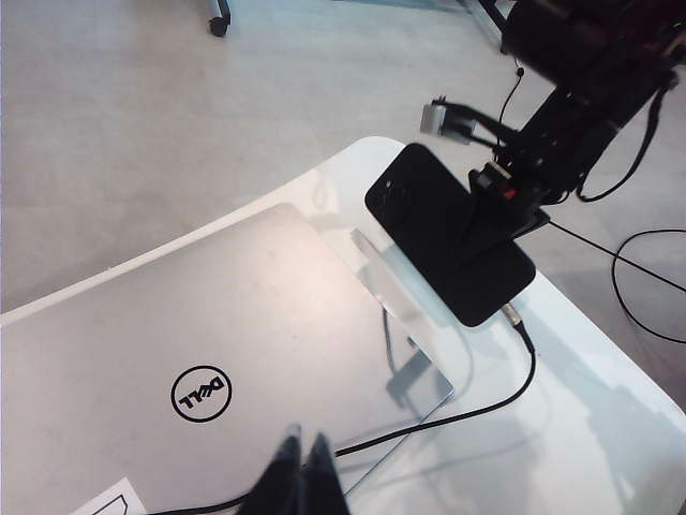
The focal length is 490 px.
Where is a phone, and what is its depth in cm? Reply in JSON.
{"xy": [417, 209], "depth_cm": 44.3}
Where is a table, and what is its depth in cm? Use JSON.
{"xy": [578, 430], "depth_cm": 42.5}
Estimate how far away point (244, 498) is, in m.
0.310
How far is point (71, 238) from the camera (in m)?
1.146
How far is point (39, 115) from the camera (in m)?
1.328
